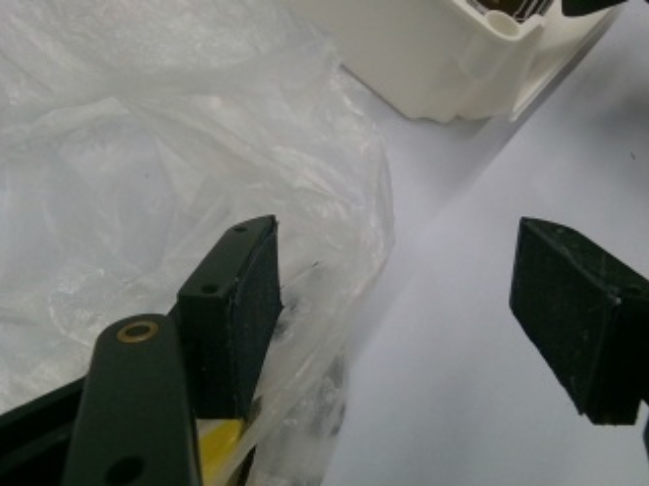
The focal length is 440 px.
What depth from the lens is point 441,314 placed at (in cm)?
20.7

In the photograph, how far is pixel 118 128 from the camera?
21.4cm

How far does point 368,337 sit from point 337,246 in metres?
0.058

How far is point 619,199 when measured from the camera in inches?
10.54

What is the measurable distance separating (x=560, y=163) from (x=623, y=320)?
23.7 centimetres

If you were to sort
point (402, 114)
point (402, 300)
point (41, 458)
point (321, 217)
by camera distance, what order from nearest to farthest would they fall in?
point (41, 458), point (321, 217), point (402, 300), point (402, 114)

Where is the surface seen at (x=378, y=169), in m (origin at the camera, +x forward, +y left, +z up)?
(0.172, -0.021, 0.029)

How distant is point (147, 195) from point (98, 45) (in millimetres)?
105

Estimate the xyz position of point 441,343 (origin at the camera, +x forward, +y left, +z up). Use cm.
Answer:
(20.1, -5.4, -4.7)

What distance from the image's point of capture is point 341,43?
0.251 metres

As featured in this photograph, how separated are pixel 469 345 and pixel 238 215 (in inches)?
4.84

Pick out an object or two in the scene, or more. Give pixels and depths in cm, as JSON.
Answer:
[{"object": "bag", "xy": [126, 152], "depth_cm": 20.8}]

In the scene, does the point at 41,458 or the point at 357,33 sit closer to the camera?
the point at 41,458

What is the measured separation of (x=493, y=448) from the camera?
0.603 feet

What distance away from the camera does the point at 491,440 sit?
0.609 ft

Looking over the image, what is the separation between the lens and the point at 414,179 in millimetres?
242

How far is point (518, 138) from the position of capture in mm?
274
